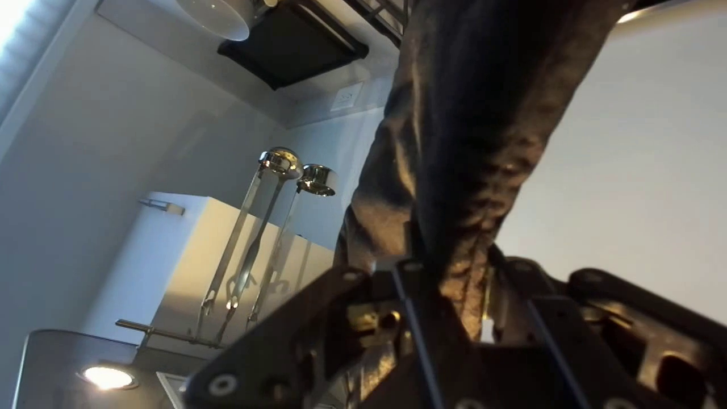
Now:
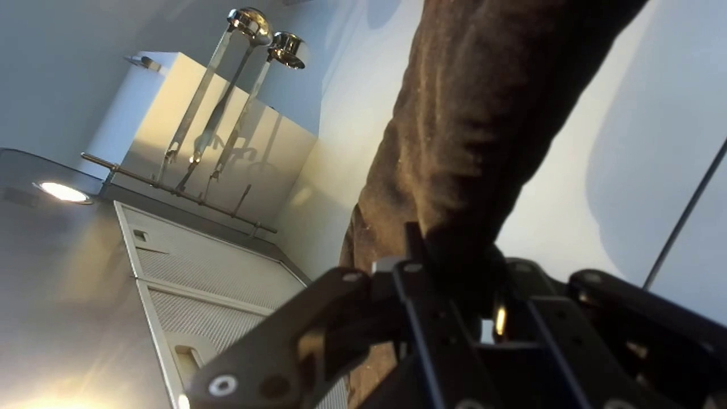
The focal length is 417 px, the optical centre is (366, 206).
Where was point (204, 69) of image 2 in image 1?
[238, 211]
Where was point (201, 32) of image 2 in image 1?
[210, 163]
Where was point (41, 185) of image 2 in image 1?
[84, 374]
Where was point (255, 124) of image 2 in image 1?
[285, 256]
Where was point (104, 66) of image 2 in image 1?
[116, 209]
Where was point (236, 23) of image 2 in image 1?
[268, 163]
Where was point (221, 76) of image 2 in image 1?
[254, 215]
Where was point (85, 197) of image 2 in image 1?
[130, 378]
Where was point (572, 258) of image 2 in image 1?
hidden
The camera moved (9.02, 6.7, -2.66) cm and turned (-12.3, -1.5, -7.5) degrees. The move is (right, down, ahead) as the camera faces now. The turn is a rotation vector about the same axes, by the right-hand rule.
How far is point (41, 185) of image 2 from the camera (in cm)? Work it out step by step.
In image 1: (84, 374)
Lens distortion: small
With the camera's turn undone = (84, 374) rotated by (12.3, 1.5, 7.5) degrees = (101, 241)
Parallax in x = 101 - 41 = 60 px
Pixels from centre = 101 - 366 = -265 px
Depth = (focal length × move right - pixels from centre × move ahead) / parallax = (417 × 9.02 - (-265) × (-2.66)) / 60 = (3761.34 - 704.9) / 60 = 3056.44 / 60 = 50.9 cm
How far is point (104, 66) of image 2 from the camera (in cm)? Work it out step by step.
In image 1: (116, 209)
Lens distortion: small
With the camera's turn undone = (116, 209) rotated by (12.3, 1.5, 7.5) degrees = (131, 86)
Parallax in x = 131 - 104 = 27 px
Pixels from centre = 131 - 366 = -235 px
Depth = (focal length × move right - pixels from centre × move ahead) / parallax = (417 × 9.02 - (-235) × (-2.66)) / 27 = (3761.34 - 625.1) / 27 = 3136.24 / 27 = 116.2 cm
